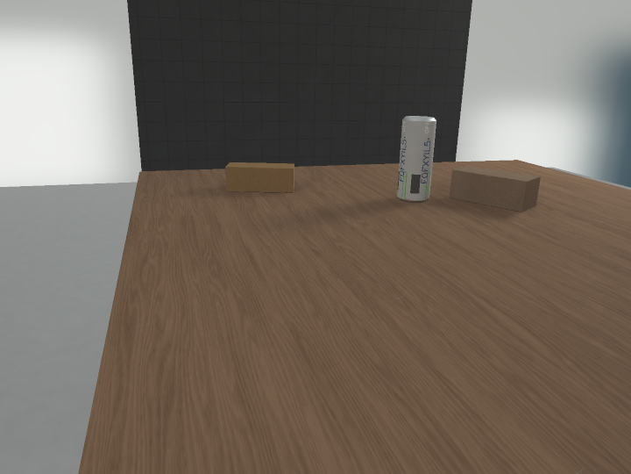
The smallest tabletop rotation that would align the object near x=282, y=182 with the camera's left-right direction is 0°.
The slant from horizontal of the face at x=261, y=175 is 90°.
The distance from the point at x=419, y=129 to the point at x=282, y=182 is 24 cm.
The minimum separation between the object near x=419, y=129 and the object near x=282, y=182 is 18 cm.
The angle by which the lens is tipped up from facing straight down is 72°.
